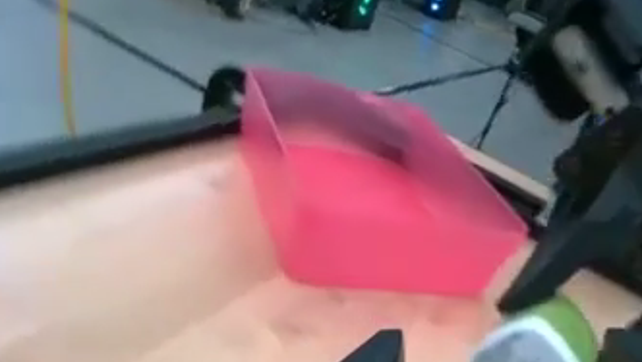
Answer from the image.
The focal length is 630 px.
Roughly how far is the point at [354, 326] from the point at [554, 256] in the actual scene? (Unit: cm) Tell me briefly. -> It's about 24.3 cm.
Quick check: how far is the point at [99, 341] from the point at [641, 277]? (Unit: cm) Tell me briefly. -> They're about 47.7 cm apart.
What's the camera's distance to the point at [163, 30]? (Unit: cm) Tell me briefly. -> The point at [163, 30] sits about 361.1 cm away.
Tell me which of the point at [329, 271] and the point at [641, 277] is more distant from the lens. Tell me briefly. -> That would be the point at [641, 277].
